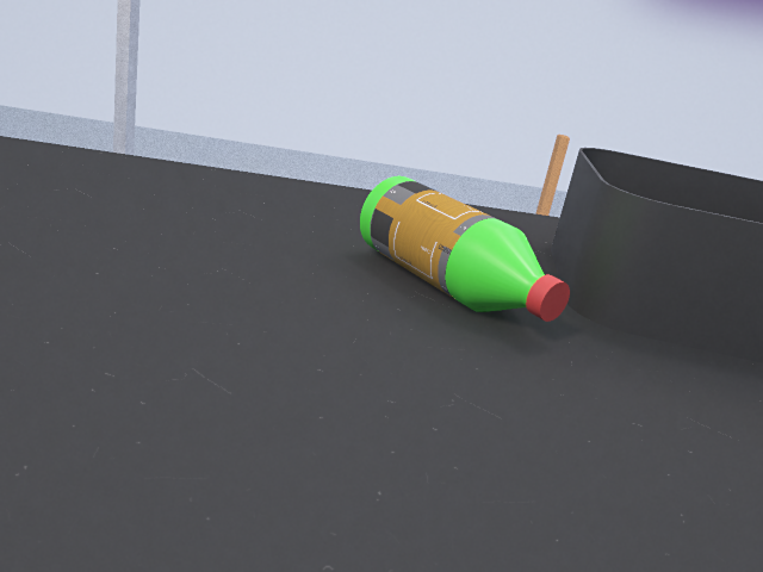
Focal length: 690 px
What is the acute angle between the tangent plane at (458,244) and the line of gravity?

29°.

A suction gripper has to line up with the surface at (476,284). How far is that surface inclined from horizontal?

82°.

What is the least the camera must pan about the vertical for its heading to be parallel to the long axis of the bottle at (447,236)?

41°.

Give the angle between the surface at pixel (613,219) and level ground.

89°.

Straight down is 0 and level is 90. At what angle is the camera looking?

68°.

